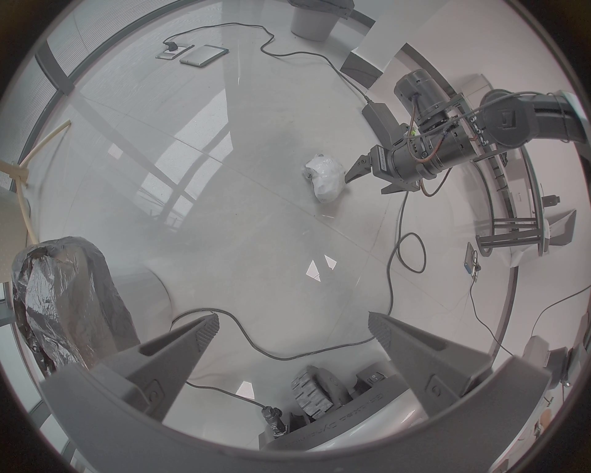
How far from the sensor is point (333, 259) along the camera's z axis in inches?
14.31

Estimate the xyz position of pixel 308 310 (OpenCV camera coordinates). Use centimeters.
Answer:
(3.0, 16.7, 34.2)

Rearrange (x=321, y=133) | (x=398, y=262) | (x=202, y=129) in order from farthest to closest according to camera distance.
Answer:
1. (x=398, y=262)
2. (x=321, y=133)
3. (x=202, y=129)

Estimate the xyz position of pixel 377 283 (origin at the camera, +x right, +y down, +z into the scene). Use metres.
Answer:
(0.223, 0.126, 0.394)

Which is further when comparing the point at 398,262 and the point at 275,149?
the point at 398,262

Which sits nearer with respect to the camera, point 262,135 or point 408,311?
point 262,135

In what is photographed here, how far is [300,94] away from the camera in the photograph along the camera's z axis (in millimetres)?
371

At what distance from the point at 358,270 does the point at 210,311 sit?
0.355 meters

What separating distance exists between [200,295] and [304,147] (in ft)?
1.345

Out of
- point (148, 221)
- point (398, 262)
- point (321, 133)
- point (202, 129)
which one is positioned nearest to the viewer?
point (148, 221)

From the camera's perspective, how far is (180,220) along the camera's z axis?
28.5 cm

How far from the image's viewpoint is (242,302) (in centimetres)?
30.9

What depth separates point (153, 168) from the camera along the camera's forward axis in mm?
271

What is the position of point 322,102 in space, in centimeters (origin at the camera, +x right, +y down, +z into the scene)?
(8.4, -40.4, 38.7)

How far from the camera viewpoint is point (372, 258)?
392 mm

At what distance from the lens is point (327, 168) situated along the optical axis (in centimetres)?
30.1

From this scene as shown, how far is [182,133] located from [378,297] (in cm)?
65.3

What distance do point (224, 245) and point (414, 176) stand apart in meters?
0.350

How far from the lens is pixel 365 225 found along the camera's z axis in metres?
0.392

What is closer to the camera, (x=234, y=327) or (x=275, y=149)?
(x=234, y=327)

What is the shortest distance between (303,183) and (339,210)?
107 mm

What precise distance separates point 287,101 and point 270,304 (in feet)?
1.698

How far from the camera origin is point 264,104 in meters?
0.343
